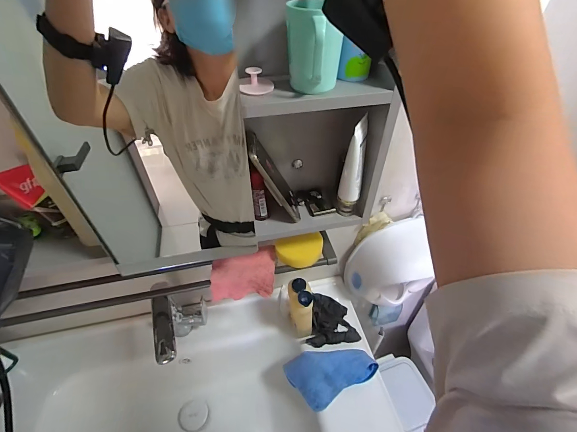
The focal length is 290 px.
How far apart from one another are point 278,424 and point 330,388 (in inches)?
8.79

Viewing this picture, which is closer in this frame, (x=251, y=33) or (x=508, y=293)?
(x=508, y=293)

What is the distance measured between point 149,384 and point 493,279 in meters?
0.953

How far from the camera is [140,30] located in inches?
24.81

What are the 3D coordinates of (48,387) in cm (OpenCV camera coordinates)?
(-60.1, 43.0, 73.4)

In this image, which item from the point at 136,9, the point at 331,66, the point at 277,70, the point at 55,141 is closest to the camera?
the point at 331,66

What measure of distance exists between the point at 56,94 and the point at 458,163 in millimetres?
563

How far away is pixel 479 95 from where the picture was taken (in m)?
0.145

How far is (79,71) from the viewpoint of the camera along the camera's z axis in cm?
43.0

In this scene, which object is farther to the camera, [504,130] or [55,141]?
[55,141]

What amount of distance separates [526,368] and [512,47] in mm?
145

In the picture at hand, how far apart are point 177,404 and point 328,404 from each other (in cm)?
43.9

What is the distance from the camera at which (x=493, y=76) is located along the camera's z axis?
140 millimetres

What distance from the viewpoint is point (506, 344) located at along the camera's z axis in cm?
13.9

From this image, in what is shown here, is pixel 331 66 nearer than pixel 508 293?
No

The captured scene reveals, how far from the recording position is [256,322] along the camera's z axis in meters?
0.861

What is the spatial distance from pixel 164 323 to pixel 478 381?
575mm

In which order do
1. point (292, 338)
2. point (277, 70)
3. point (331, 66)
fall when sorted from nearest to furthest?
point (331, 66) → point (277, 70) → point (292, 338)

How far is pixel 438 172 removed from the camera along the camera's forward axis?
0.551 ft

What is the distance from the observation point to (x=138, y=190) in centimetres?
178.5

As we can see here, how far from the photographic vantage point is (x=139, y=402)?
802 mm

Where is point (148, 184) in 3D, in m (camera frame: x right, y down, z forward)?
(-1.105, -0.249, 2.316)

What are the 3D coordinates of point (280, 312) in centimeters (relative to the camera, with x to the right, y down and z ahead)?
(-2.2, 27.3, 82.9)
